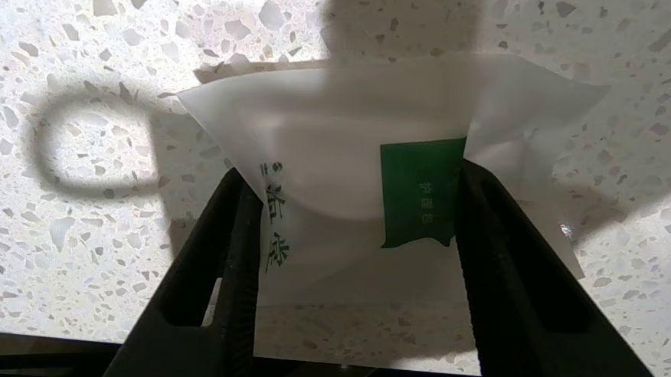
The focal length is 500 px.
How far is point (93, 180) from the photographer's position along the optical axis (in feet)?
0.436

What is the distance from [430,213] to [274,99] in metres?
0.052

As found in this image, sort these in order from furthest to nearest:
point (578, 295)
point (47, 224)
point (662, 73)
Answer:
point (47, 224), point (662, 73), point (578, 295)

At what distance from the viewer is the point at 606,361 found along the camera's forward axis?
83 millimetres

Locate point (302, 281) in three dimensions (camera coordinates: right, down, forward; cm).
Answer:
(-1.0, 2.7, 14.7)

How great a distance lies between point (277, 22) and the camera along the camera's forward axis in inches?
4.40

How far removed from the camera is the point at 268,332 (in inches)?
6.32

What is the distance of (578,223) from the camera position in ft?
0.456

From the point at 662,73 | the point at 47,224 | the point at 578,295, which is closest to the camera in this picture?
the point at 578,295

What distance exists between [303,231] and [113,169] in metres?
0.054

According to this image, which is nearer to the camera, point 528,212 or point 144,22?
point 144,22

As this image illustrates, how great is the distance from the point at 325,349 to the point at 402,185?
0.066m

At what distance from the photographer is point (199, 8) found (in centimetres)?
11.0

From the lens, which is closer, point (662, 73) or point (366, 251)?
point (662, 73)

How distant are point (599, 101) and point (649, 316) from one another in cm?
7.8

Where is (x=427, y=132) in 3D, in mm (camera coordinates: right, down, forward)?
(23, -14, 128)

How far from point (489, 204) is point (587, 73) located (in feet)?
0.122

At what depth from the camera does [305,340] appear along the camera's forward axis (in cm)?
16.3

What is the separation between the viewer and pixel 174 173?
13.2 centimetres

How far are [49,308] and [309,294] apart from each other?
0.279ft

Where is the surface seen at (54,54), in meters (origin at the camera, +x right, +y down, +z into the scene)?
(-0.066, -0.032, 0.115)

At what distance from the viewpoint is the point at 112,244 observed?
0.472 feet

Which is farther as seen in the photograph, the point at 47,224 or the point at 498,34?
the point at 47,224
